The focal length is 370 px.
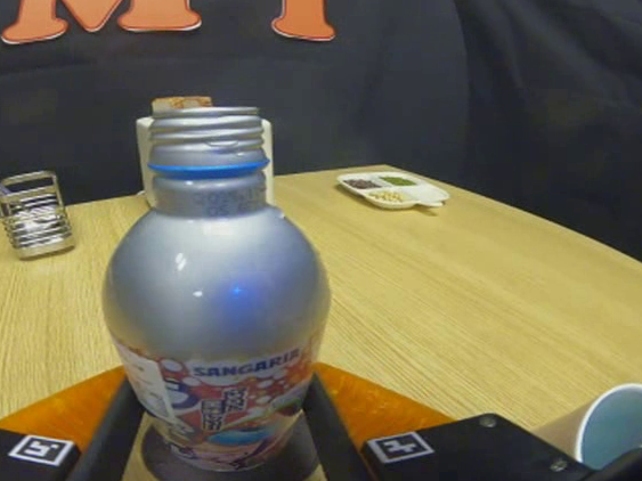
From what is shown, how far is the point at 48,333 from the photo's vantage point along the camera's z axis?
0.651 feet

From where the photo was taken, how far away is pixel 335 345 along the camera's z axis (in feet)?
0.746

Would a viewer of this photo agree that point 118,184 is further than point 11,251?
Yes

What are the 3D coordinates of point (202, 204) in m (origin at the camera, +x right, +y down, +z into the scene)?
(-0.027, -0.010, 0.082)

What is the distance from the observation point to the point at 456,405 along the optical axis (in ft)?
0.618

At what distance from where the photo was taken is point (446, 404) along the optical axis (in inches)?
7.44

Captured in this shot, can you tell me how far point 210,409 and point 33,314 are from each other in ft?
0.718

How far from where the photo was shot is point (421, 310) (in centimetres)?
26.8

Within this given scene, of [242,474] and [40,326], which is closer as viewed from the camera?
[242,474]

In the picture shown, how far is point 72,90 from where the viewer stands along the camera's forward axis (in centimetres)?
41.8

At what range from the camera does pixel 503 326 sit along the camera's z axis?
0.849 ft

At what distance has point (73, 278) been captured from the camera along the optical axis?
0.268 m

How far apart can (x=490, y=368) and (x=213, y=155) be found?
0.753 feet

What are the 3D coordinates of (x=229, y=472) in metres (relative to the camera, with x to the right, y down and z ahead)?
(-0.030, 0.114, 0.127)

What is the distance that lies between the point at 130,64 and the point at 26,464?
58.2cm

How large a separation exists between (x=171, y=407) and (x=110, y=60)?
56.0 cm

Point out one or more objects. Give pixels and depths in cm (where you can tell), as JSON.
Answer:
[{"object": "dark coaster", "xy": [227, 480]}, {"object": "bottle", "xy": [216, 317], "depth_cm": 7.7}]
